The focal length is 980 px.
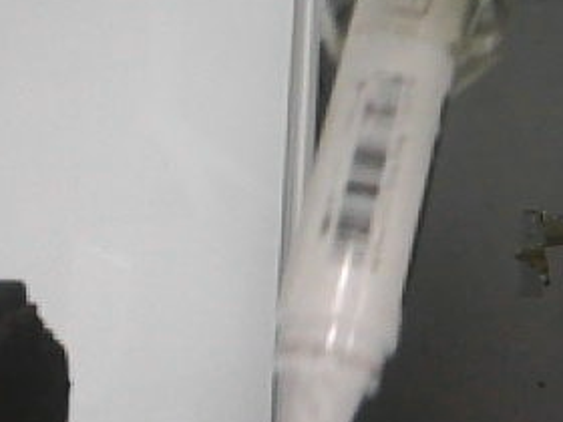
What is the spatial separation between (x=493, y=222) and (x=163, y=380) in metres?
0.790

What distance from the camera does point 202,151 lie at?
17.95 inches

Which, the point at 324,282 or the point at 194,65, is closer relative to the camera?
the point at 324,282

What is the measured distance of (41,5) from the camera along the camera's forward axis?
1.351 feet

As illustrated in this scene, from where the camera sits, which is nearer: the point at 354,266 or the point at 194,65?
the point at 354,266

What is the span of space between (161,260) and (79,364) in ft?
0.185

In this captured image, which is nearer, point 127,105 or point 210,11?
point 127,105

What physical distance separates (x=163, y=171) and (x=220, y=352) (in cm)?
8.5

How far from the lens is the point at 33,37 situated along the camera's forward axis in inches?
16.09

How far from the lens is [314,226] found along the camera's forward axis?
0.112 meters

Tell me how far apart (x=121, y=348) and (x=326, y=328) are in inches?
12.82

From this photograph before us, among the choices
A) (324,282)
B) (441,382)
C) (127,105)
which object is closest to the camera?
(324,282)

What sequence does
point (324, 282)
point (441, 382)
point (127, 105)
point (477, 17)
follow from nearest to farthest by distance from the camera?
1. point (324, 282)
2. point (477, 17)
3. point (127, 105)
4. point (441, 382)

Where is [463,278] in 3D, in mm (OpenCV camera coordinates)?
(214, 80, 1158)

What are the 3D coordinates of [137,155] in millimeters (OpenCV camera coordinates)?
(-62, -24, 434)

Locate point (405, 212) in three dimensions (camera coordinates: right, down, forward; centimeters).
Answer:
(1.4, 0.0, 11.2)

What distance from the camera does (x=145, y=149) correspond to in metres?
0.437

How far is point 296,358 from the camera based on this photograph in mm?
105

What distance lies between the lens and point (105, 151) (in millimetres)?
424

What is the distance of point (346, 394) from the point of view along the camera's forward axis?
0.339ft

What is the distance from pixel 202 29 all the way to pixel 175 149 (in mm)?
61

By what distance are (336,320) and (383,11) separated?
0.041 metres

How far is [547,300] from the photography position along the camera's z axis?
1122 millimetres
